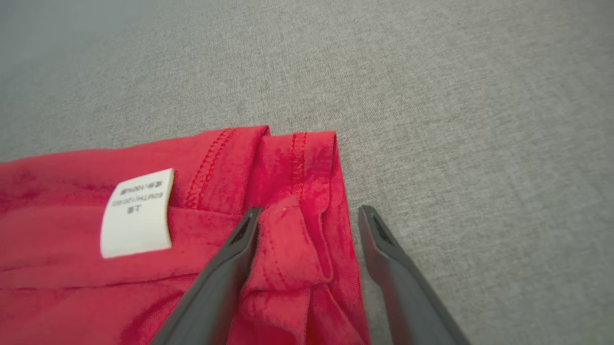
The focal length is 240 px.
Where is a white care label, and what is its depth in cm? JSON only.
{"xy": [137, 212], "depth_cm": 8.4}
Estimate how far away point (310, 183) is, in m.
0.10
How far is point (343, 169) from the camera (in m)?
0.10
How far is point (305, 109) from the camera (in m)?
0.12
